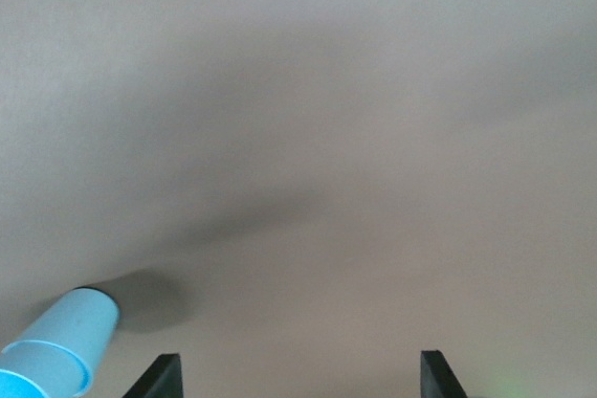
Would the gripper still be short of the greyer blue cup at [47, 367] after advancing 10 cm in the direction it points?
yes
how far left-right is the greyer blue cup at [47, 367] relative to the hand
In the left-right direction, the greyer blue cup at [47, 367] is displaced from the claw by 20.6 cm to the left.
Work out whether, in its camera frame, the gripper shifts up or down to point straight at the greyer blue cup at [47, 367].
For the fingers to point right at the greyer blue cup at [47, 367], the wrist-cam view says move down.
